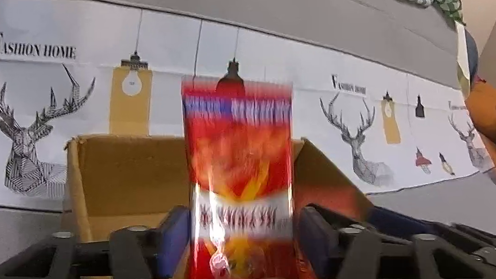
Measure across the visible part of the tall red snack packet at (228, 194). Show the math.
True span: about 4.4 cm
Endpoints: (192, 194), (291, 194)
Span in the image = 291 - 192 = 99 px
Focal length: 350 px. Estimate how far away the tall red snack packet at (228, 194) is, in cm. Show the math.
Depth = focal length * true span / span in the image = 350 * 4.4 / 99 = 15.6 cm
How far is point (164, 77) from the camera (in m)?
0.501
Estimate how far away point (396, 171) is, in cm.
73.9
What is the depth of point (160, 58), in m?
0.491
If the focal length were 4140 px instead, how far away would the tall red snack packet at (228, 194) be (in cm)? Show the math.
Depth = focal length * true span / span in the image = 4140 * 4.4 / 99 = 184.0 cm
